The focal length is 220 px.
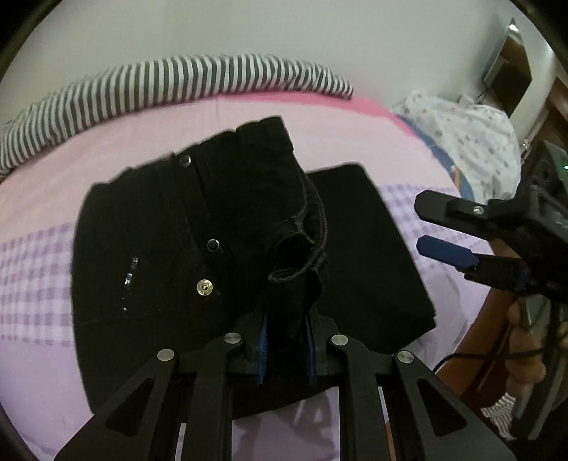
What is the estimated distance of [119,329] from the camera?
107mm

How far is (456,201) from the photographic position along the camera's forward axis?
0.292ft

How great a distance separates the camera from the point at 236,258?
130 mm

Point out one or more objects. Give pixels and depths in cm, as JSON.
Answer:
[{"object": "black denim pants", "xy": [148, 226], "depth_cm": 13.0}, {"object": "pink-and-lilac checked bedsheet", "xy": [355, 123], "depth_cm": 38.3}, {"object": "grey-striped bolster", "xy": [170, 81], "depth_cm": 25.7}]

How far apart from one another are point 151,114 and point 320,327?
15.38 inches

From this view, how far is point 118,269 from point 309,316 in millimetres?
129

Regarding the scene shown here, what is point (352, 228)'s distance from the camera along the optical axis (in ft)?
0.688

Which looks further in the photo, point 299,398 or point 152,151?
point 152,151

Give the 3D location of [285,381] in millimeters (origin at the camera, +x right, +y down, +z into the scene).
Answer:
(1, 89, 118)

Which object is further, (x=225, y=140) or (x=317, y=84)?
(x=317, y=84)

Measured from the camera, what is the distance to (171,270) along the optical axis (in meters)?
0.125

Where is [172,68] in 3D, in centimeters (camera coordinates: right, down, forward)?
(-19.3, -29.6, 25.3)

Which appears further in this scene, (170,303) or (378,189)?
(378,189)

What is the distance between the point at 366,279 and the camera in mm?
183

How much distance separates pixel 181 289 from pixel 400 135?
21.05 inches

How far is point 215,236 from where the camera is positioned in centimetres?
13.4

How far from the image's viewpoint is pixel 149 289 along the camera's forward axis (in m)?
0.120

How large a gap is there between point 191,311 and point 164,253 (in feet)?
0.136
